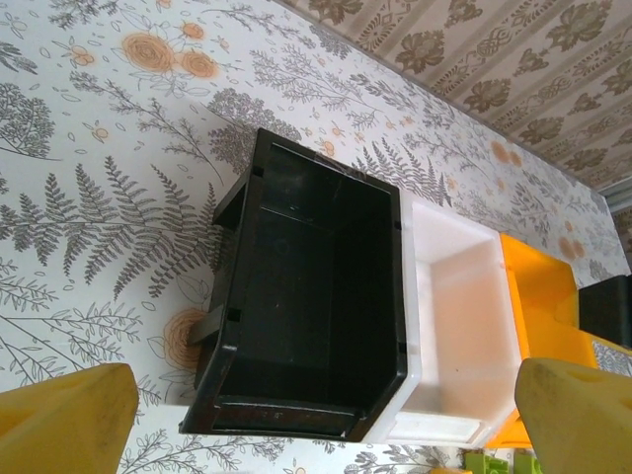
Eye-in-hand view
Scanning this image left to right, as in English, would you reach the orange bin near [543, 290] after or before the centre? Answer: After.
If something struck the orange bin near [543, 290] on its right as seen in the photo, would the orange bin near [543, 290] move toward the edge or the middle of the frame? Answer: The middle.
